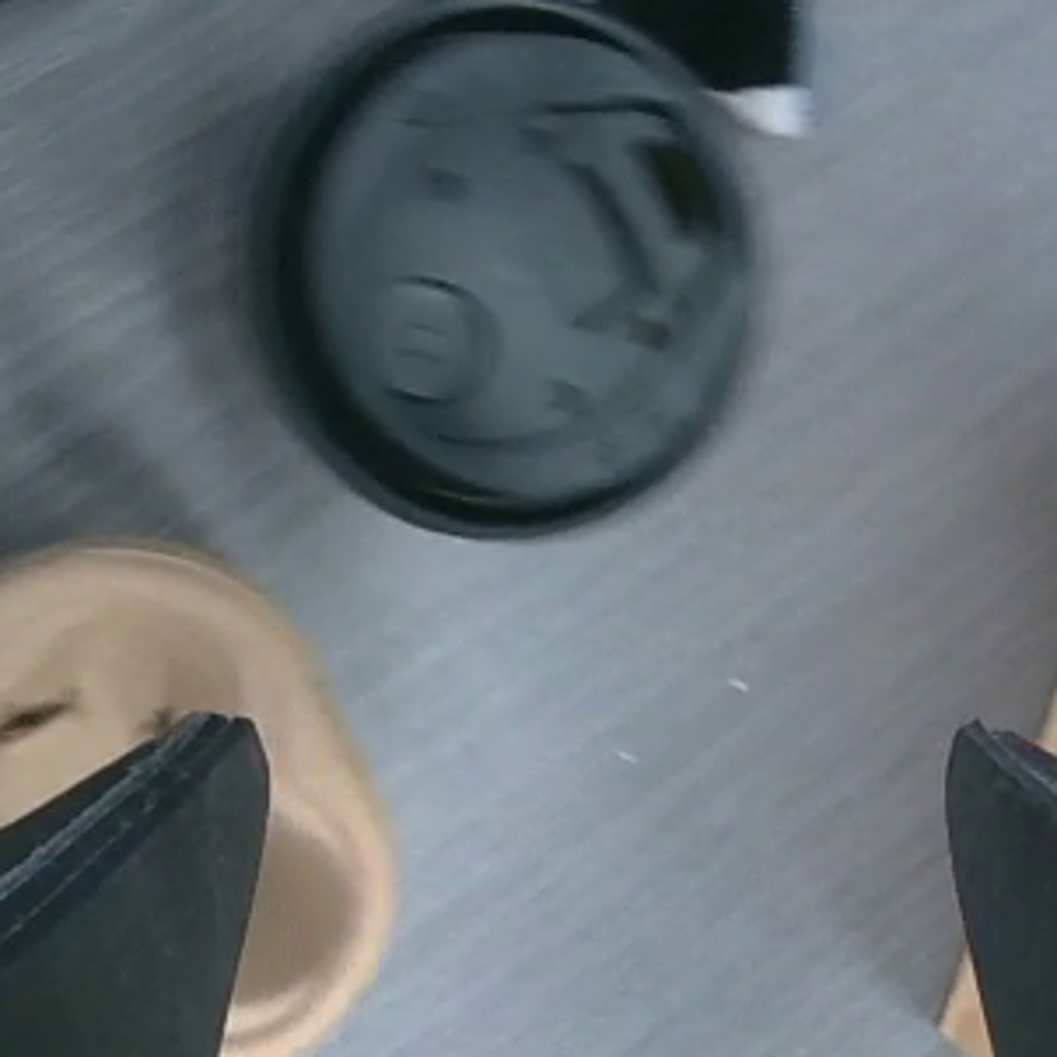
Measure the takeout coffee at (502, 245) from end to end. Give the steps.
True size ~ 8.0 cm
Edges: (433, 19), (585, 511)
Size in the image = sqrt((585 - 433)**2 + (511 - 19)**2) = 515 px
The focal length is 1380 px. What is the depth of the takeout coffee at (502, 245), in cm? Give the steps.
Distance = focal length * true size / size in the image = 1380 * 8.0 / 515 = 21.4 cm
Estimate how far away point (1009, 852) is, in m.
0.125
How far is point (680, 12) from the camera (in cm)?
29.9
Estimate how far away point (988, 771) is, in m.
0.131
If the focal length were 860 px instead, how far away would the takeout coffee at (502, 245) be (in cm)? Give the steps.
Distance = focal length * true size / size in the image = 860 * 8.0 / 515 = 13.4 cm
